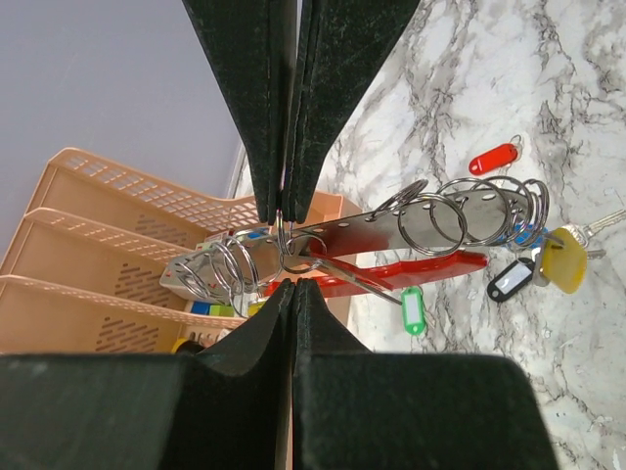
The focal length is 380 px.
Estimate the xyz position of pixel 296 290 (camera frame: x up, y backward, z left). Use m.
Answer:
(-0.017, -0.129, 0.007)

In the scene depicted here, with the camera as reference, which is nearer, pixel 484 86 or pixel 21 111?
pixel 484 86

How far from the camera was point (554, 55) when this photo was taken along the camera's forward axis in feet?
1.293

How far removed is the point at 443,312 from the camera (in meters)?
0.372

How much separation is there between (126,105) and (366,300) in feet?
1.595

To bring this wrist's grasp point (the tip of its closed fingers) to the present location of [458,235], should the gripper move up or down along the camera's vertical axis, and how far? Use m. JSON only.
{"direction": "up", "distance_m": 0.020}

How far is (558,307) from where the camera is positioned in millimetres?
312

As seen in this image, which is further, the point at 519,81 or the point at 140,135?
the point at 140,135

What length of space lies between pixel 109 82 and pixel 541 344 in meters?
0.662

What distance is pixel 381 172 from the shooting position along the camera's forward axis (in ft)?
1.602

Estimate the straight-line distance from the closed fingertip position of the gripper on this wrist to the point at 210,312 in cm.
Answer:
43.5

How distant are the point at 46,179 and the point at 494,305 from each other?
21.73 inches

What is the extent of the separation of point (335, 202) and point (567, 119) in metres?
0.253

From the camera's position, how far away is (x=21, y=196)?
0.489m

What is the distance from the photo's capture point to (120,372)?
0.106 ft

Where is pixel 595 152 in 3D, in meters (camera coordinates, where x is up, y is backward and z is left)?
(0.078, -0.336, -0.247)

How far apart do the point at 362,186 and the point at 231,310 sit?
0.256m

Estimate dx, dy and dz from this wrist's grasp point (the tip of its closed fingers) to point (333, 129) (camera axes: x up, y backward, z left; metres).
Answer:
(0.048, 0.046, -0.012)

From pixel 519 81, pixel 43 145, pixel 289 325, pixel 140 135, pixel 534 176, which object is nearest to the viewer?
pixel 289 325

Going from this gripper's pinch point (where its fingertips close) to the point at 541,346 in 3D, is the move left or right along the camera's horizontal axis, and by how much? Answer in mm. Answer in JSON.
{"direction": "right", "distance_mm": 190}

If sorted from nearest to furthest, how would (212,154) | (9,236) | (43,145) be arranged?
(9,236) < (43,145) < (212,154)

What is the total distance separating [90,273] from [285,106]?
529 millimetres

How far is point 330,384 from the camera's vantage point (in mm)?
32

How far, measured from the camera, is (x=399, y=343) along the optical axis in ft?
1.279

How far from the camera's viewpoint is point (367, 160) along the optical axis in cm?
51.3

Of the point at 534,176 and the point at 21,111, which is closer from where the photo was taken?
the point at 534,176

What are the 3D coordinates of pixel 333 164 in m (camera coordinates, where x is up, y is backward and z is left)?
(0.110, -0.555, -0.024)
